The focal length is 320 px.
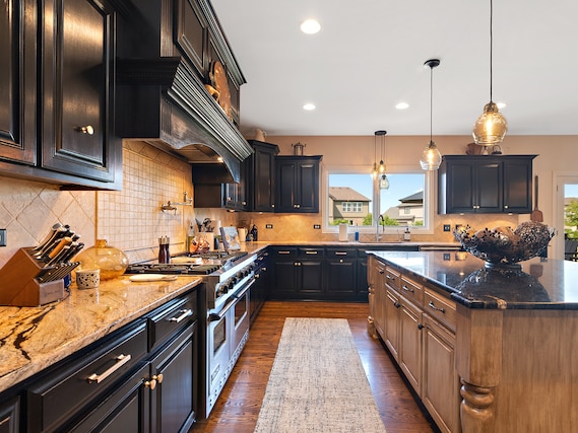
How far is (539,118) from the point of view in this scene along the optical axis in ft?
14.9

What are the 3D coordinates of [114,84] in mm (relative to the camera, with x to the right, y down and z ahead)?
(-853, -647, 1574)

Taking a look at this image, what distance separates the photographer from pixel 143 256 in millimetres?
2443

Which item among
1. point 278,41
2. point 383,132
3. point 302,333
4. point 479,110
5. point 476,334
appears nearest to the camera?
point 476,334

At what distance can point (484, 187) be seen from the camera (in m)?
5.07

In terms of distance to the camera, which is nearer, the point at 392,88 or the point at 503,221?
the point at 392,88

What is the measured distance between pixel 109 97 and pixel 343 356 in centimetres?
263

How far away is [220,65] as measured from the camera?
2.66m

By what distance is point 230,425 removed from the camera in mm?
1936

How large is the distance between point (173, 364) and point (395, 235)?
4.74 meters

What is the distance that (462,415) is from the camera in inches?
52.4

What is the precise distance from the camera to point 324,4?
2.27 metres

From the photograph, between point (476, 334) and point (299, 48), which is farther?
point (299, 48)

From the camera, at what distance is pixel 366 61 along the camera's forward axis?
3.04 meters

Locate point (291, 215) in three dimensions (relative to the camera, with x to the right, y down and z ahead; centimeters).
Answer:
(4, -2, 566)

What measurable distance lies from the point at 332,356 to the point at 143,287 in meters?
1.92

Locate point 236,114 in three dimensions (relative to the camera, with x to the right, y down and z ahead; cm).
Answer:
(-55, -107, 332)

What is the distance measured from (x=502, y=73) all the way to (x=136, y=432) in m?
4.14

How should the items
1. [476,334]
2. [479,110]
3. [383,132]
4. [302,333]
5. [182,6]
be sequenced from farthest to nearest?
[383,132] → [479,110] → [302,333] → [182,6] → [476,334]

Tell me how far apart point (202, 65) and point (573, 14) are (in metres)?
2.79

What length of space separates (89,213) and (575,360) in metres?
2.52

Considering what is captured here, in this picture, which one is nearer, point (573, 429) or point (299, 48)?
point (573, 429)

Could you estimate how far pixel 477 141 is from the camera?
7.71 feet
